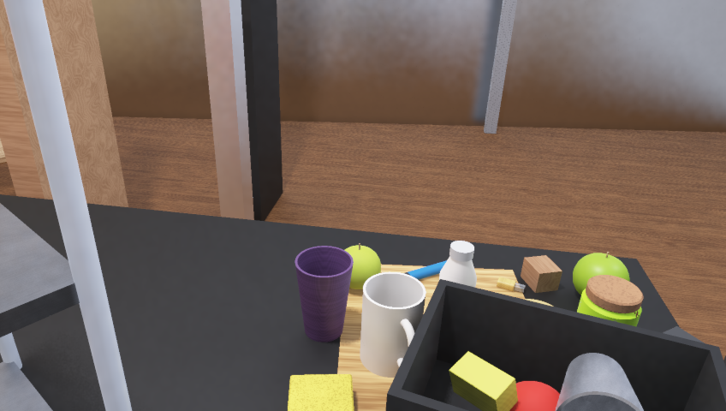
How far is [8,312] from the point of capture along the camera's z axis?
0.309 meters

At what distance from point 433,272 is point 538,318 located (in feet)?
0.872

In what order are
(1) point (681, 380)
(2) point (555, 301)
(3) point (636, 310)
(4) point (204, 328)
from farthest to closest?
(2) point (555, 301) → (4) point (204, 328) → (3) point (636, 310) → (1) point (681, 380)

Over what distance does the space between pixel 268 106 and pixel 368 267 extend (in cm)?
167.7

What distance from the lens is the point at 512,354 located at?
2.082 ft

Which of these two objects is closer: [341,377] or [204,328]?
[341,377]

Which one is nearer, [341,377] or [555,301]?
[341,377]

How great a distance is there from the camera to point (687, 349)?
0.551 meters

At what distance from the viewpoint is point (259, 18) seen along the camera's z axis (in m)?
2.092

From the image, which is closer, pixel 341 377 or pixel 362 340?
pixel 341 377

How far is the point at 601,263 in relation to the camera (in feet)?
2.560

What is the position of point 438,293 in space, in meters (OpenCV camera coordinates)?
(0.089, 0.103, 0.614)

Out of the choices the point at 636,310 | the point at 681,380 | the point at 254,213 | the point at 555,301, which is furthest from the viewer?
the point at 254,213

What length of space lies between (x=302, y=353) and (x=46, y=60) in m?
0.500

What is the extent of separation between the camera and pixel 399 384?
1.587ft

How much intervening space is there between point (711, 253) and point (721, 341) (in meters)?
0.670

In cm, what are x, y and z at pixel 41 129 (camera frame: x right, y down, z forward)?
(-17.7, -4.2, 28.7)

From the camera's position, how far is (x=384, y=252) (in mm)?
921

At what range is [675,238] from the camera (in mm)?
2436

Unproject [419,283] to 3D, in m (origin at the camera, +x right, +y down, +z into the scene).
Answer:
(0.070, 0.098, 0.655)

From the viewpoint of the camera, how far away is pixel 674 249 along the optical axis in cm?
234.3

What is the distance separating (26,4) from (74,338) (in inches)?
21.98

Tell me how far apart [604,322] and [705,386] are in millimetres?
110
